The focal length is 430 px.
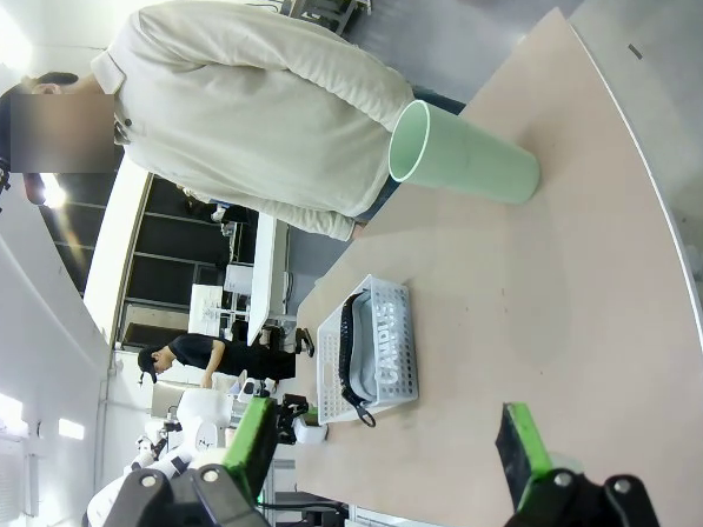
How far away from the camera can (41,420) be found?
3.308 metres

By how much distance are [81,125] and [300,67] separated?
0.394 metres

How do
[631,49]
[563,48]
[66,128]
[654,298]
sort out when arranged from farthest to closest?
[631,49], [66,128], [563,48], [654,298]

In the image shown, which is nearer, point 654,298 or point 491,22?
point 654,298

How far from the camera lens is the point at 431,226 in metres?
0.624

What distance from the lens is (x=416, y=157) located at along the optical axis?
41.0 cm

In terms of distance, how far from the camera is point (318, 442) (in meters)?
0.960

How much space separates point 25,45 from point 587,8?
15.022ft

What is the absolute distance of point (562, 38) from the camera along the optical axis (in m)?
0.396

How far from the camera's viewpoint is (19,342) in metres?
3.054

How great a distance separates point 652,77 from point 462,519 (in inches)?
47.36

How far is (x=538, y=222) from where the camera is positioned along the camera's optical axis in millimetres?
418

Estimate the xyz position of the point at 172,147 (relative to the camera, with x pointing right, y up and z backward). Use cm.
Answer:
(-32.5, 21.3, -71.8)

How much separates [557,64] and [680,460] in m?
0.407

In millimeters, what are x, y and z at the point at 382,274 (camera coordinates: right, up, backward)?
(54, -20, -757)

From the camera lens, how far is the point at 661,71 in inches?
34.89

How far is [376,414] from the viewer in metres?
0.703

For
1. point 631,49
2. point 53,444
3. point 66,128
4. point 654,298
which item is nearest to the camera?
point 654,298

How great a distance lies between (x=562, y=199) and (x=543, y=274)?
0.256 ft

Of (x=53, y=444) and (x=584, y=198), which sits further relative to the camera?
(x=53, y=444)

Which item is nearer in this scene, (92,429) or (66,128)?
(66,128)

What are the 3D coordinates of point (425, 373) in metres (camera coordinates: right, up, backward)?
(0.103, -0.153, -0.578)

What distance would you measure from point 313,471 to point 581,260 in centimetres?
85.6
